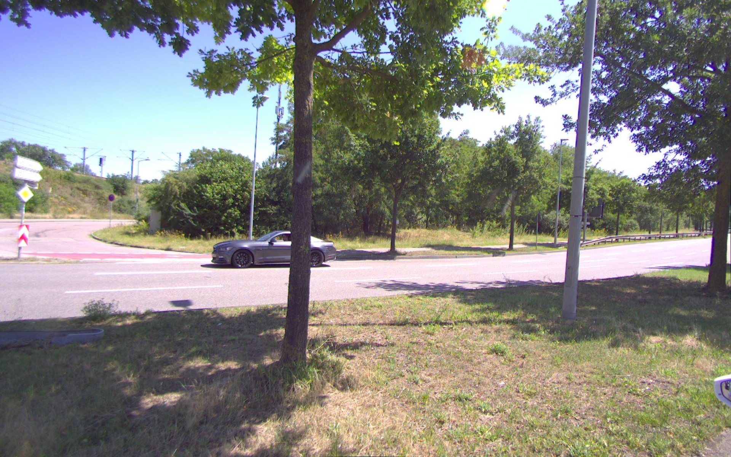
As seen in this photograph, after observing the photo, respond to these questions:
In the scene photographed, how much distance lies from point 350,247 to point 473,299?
1656cm

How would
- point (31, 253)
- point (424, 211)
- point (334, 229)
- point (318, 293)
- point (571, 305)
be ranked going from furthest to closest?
point (424, 211)
point (334, 229)
point (31, 253)
point (318, 293)
point (571, 305)

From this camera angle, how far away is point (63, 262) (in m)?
12.5

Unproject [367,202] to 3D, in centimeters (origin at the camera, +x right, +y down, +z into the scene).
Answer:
(-10, -247, 3345)

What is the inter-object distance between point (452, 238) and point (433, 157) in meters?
11.9

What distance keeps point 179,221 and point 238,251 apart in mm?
16710

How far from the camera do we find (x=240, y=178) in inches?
1055

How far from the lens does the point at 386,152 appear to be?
20454 mm

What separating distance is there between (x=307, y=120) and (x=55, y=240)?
25.2 m

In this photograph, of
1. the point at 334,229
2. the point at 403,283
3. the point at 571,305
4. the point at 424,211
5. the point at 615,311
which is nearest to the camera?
the point at 571,305

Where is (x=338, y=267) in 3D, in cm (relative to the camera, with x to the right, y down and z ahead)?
(-110, 129, 1375)

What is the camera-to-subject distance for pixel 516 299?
7.08 meters

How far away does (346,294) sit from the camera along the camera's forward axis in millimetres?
8235

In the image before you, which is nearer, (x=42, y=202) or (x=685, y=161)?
(x=685, y=161)

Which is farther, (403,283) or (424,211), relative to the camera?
(424,211)

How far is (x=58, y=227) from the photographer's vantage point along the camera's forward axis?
97.7 ft

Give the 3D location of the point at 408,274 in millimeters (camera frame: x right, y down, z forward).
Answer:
(1309, 1332, 12117)

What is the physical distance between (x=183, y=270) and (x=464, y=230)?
3217cm

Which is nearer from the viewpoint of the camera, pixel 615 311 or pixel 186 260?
pixel 615 311

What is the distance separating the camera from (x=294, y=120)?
336 centimetres

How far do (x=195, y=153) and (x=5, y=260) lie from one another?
1368 inches

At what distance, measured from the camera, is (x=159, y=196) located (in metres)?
28.4

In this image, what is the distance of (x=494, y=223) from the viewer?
43315 millimetres
